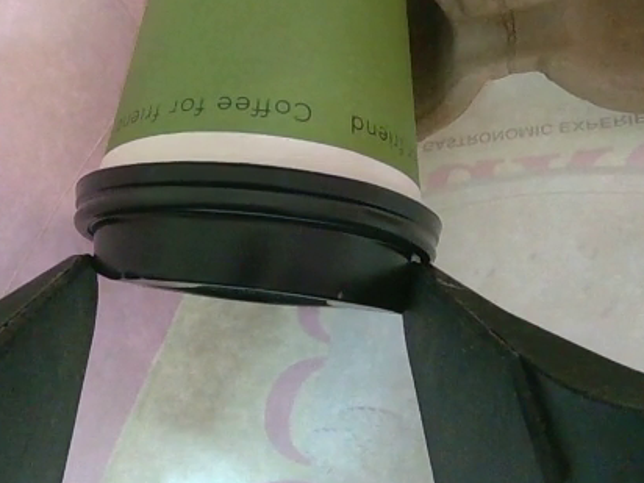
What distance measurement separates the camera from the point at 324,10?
130 millimetres

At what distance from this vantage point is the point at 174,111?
0.12 meters

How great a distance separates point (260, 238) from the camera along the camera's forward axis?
0.374ft

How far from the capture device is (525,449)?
0.09 m

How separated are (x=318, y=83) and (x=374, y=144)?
17mm

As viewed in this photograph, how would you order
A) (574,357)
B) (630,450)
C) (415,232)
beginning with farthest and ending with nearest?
(415,232)
(574,357)
(630,450)

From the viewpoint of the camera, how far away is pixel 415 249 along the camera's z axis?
0.13m

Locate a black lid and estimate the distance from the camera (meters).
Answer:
(257, 235), 0.114 meters

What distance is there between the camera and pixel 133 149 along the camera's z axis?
123 millimetres

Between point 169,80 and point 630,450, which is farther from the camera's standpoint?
point 169,80

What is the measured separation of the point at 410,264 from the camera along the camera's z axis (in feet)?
0.45

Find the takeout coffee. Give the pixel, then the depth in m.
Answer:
[264,30], 0.125 m

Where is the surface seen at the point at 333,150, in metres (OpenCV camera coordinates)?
(0.002, -0.018, 0.121)

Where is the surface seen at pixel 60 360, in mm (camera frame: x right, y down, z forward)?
(-51, 23, 117)

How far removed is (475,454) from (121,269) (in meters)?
0.07

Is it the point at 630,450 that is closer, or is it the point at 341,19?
the point at 630,450

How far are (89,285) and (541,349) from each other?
9.4 cm

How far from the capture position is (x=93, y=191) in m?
0.12

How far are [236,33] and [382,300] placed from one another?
63 millimetres
